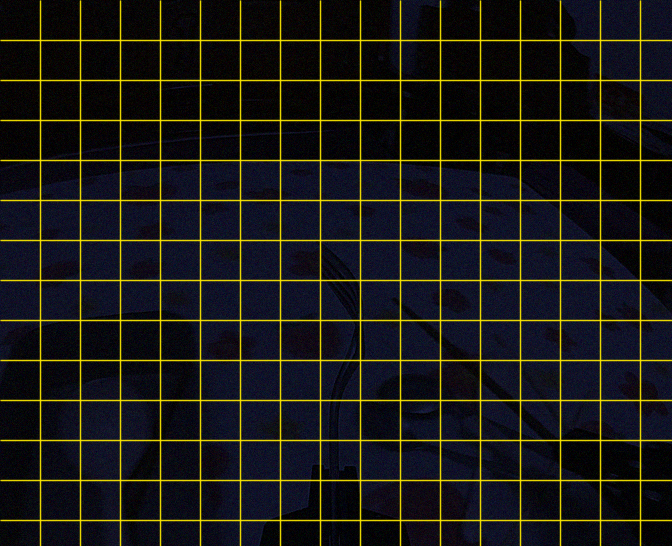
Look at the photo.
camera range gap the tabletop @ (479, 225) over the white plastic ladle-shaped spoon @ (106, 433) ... 35.0 centimeters.
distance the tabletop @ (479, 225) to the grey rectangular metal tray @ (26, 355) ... 51.9 centimeters.
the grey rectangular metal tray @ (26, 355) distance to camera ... 22.6 centimeters.
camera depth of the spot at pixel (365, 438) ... 25.9 centimeters.
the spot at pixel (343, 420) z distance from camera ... 27.0 centimeters.
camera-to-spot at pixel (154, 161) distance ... 98.1 centimeters.
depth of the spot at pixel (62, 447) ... 20.0 centimeters.
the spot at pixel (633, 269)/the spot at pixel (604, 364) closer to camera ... The spot at pixel (604, 364).
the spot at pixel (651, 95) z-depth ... 145.7 centimeters.
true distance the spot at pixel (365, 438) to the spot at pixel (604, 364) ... 25.3 centimeters.
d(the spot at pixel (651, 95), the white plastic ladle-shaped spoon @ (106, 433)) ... 214.5 centimeters.
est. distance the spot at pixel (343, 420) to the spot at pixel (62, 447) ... 17.5 centimeters.
